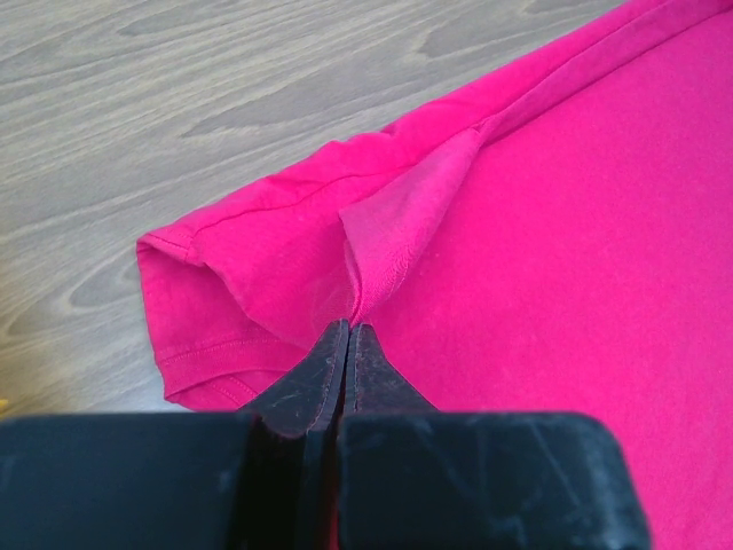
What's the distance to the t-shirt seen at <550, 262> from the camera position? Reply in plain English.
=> The range from the camera to the t-shirt seen at <550, 262> is 0.314 m.
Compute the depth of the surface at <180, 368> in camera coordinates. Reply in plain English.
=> The camera sees the surface at <180, 368> at a depth of 0.254 m.
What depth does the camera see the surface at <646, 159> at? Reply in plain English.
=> Along the camera's viewing axis, the surface at <646, 159> is 0.349 m out.
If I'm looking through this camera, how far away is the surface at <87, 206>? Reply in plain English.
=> The surface at <87, 206> has a depth from the camera of 0.282 m.
